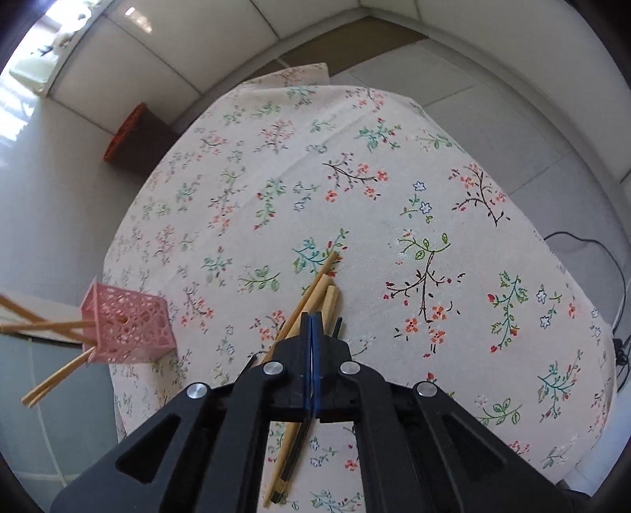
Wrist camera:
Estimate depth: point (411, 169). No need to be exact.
It's roughly 17 centimeters from the lens.
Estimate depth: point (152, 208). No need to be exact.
It's roughly 32 centimeters from the lens.
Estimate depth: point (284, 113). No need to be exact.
It's roughly 25 centimeters from the lens.
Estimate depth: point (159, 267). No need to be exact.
It's roughly 28 centimeters from the lens.
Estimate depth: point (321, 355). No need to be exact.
It's roughly 9 centimeters from the lens.
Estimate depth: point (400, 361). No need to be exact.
It's roughly 15 centimeters from the lens.
